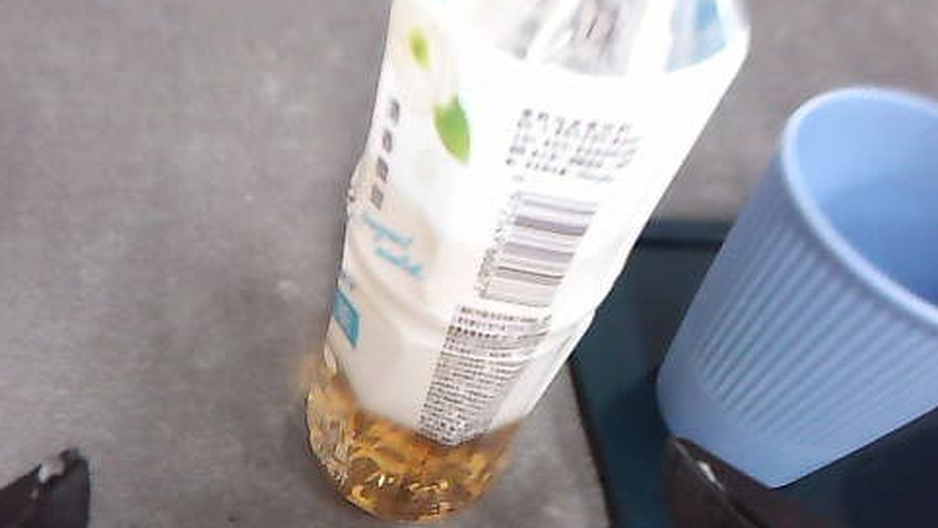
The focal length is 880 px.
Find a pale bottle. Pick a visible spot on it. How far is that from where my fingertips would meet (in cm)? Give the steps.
Where the fingertips would meet: pixel (386, 471), depth ~ 12.3 cm
Pale bottle: pixel (531, 164), depth ~ 15.2 cm
Forward = object depth - fingertip depth = 15.2 - 12.3 = 2.9 cm
Right of the fingertips ~ 2.5 cm
Down from the fingertips ~ -4.6 cm
Total distance = sqrt(forward**2 + right**2 + down**2) = sqrt(2.9**2 + 2.5**2 + (-4.6)**2) = 6.0 cm
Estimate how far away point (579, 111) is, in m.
0.141
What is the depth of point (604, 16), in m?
0.151
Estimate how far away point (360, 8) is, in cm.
41.4
